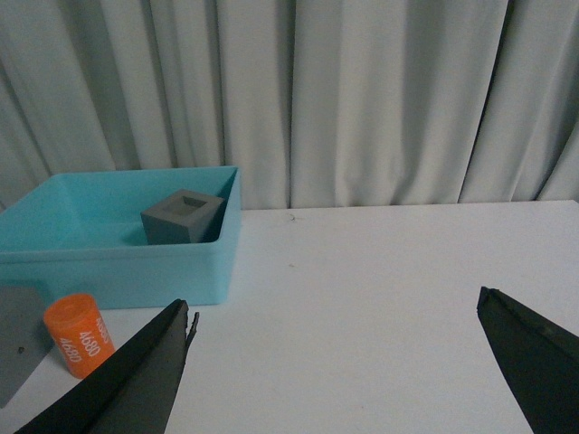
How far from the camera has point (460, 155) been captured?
0.62m

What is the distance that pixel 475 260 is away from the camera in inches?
21.38

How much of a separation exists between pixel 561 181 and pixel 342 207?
414mm

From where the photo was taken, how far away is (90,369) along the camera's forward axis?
0.37 m

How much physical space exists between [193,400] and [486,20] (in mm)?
611

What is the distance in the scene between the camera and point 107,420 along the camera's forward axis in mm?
64

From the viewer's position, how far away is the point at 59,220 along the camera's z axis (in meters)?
0.60

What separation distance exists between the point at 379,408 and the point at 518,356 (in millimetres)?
306

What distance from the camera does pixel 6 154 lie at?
0.63 meters

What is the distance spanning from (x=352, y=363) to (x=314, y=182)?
35.1 cm

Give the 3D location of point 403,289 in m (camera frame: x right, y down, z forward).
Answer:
(0.156, 0.094, 0.494)

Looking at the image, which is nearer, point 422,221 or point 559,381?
point 559,381

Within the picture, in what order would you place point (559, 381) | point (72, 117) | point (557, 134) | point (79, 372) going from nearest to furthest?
point (559, 381) < point (79, 372) < point (72, 117) < point (557, 134)

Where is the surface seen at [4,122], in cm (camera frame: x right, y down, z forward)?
(-47.8, -16.6, 59.7)

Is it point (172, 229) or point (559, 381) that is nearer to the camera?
point (559, 381)

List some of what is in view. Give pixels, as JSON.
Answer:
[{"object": "box", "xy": [118, 271]}]

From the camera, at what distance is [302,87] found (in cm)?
55.4

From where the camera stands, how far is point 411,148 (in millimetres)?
634
